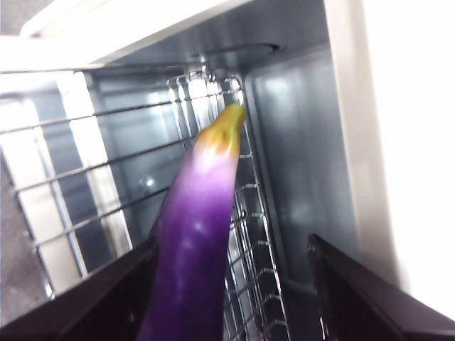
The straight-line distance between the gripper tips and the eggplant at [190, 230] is 0.02 m.
